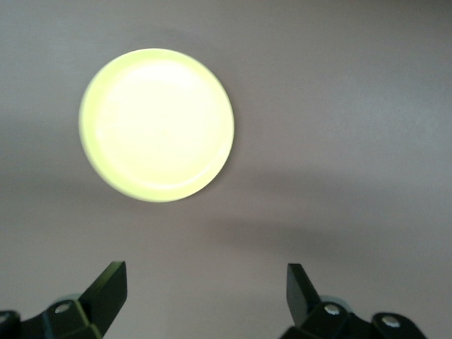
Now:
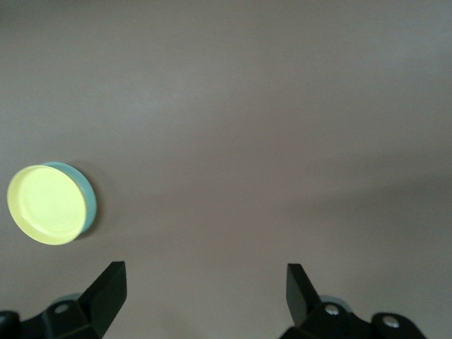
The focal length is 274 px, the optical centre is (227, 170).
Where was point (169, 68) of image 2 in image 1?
[65, 64]
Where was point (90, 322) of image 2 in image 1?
on the gripper
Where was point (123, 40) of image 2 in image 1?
out of view
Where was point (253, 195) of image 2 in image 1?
[130, 287]
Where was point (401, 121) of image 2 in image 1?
[347, 260]
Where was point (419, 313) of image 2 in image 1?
out of view
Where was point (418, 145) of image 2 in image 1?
[354, 295]
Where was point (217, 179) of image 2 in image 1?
[85, 249]
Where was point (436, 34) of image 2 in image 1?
[421, 178]
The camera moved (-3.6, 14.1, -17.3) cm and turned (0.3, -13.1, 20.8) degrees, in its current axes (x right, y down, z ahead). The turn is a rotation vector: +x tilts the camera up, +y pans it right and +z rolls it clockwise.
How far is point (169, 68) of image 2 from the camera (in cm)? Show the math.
Match in image 1: (65, 64)
Lens distortion: small
Corrected for the turn = (65, 64) rotated by (-0.3, 13.1, -20.8) degrees = (117, 124)
Disparity in y = 124 − 68 = 56 px
Pixels from centre = 124 − 170 = -46 px
Depth = (focal length × move down − pixels from centre × move ahead) ÷ disparity = (274 × 14.1 − (-46) × (-17.3)) ÷ 56 = (3863.4 − 795.8) ÷ 56 = 3067.6 ÷ 56 = 54.8 cm
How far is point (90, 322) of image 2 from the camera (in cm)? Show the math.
Match in image 1: it moves with the camera, so can't triangulate
Depth by eye ≈ 11.2 cm
